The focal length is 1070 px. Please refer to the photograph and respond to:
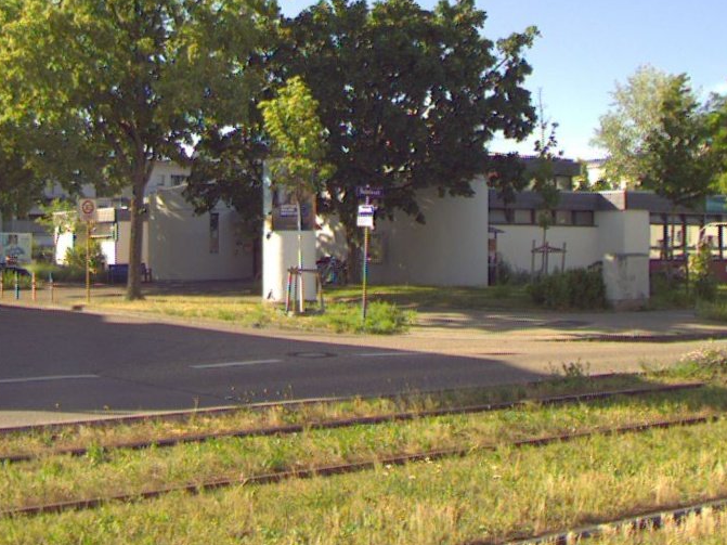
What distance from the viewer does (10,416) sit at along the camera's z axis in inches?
373

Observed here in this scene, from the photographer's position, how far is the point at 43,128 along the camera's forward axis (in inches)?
1491

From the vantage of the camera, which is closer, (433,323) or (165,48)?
(433,323)

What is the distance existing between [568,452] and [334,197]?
27.9 metres

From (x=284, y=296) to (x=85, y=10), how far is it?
9.18 m

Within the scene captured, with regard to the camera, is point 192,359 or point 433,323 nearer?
point 192,359

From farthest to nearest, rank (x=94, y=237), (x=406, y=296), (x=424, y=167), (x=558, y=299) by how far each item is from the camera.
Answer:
(x=94, y=237)
(x=424, y=167)
(x=406, y=296)
(x=558, y=299)

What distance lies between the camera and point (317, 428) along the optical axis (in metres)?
8.92

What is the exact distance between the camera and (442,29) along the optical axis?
104 feet

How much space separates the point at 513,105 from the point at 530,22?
263 centimetres

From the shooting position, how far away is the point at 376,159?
3189 cm

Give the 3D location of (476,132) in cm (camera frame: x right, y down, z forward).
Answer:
(310, -387, 3174)

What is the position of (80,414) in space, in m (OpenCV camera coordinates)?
(-2.59, 1.26, 9.56)

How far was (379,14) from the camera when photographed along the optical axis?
32.6 meters

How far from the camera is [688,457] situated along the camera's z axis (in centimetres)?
791

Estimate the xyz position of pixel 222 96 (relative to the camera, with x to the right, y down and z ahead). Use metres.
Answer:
(-3.68, -4.40, 27.49)

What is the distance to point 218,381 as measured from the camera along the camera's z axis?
12349 millimetres

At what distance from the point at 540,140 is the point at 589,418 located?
69.4ft

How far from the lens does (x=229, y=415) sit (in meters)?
9.37

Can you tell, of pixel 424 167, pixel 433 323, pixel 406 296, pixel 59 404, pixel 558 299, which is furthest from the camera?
pixel 424 167

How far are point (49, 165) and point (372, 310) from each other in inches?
692

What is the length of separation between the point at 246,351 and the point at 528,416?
6831 millimetres

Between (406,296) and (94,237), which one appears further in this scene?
(94,237)
